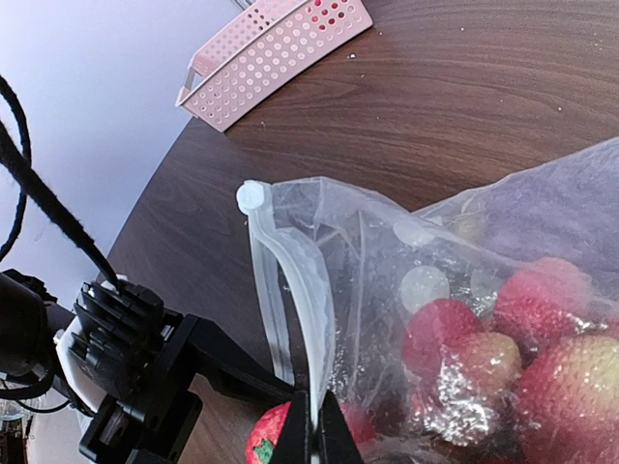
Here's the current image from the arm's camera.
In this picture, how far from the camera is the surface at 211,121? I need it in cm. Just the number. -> 43.6
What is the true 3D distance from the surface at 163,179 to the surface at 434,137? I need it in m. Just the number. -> 0.456
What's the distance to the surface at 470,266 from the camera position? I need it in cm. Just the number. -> 16.8
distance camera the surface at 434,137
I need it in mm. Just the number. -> 236
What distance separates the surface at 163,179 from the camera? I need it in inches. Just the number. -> 20.6
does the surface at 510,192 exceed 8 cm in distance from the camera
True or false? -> true
